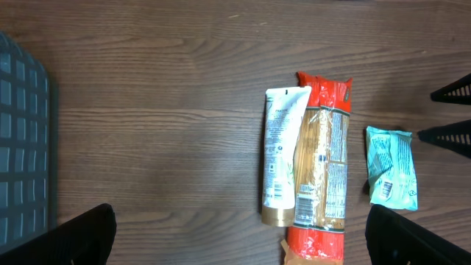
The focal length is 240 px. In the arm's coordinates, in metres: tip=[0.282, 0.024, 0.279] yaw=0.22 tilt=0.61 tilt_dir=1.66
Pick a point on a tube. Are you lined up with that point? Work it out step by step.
Tube: at (287, 99)
Spot straight below the gripper: (219, 181)
Error right in the picture ≈ 0.102 m
Error up in the picture ≈ 0.128 m
Picture right, in the arm's axes = (cos(yaw), sin(yaw)) = (cos(0.22), sin(0.22)) = (0.976, 0.218)
Picture up, in the arm's axes = (-sin(yaw), cos(yaw)) = (-0.218, 0.976)
Move = error right × picture right + error up × picture up = 0.102 × (0.976, 0.218) + 0.128 × (-0.218, 0.976) = (0.072, 0.147) m
Target = tip + move = (0.282, 0.024) + (0.072, 0.147) = (0.354, 0.171) m
Distance to move = √(0.072² + 0.147²) = 0.164 m
Lined up (within 0.02 m)? 0.164 ≥ 0.02, so no
